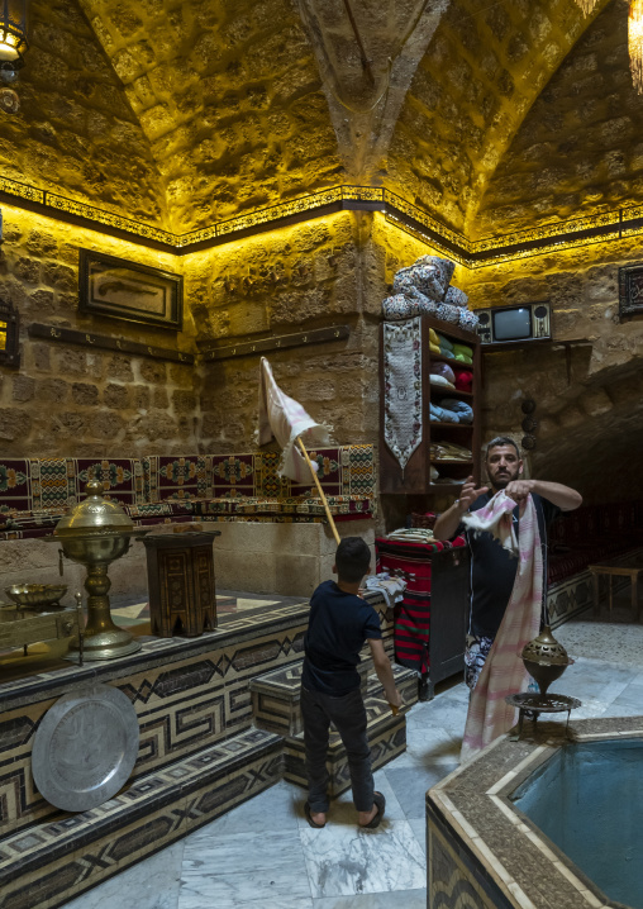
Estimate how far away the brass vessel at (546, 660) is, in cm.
189.1
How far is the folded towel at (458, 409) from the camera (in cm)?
491.0
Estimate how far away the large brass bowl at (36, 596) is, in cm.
281.8
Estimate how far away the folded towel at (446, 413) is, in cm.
466.0
